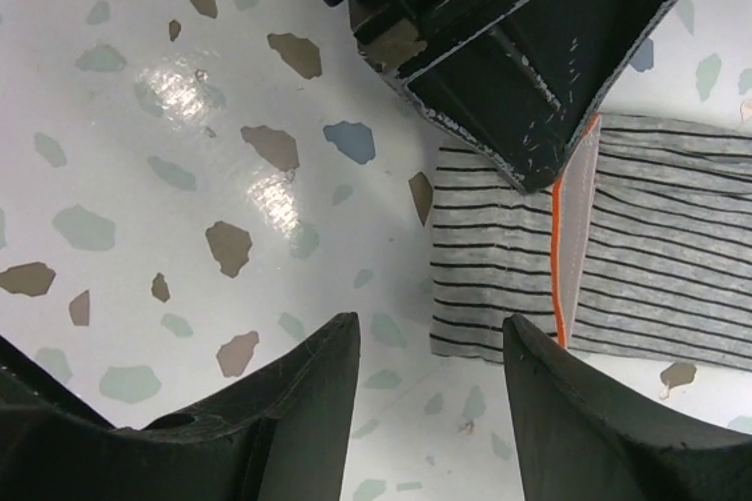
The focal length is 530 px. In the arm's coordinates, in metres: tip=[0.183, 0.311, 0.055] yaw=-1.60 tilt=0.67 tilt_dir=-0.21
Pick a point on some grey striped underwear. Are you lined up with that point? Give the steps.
Grey striped underwear: at (714, 263)
Where the gripper would land if lowered straight down: (413, 282)
Offset right in the picture ≈ 0.120 m
Offset up in the picture ≈ 0.004 m
Picture right, in the arm's axes = (cos(yaw), sin(yaw)) = (cos(-1.60), sin(-1.60)) = (-0.029, -1.000)
Picture up, in the arm's axes = (-sin(yaw), cos(yaw)) = (1.000, -0.029)
Move = offset right · picture right + offset up · picture up = 0.120 · (-0.029, -1.000) + 0.004 · (1.000, -0.029) = (0.001, -0.120) m
New position = tip + move = (0.183, 0.311) + (0.001, -0.120) = (0.184, 0.191) m
Length of the move = √(0.001² + (-0.120)²) = 0.120 m
Lined up (within 0.02 m)? 0.120 ≥ 0.02, so no
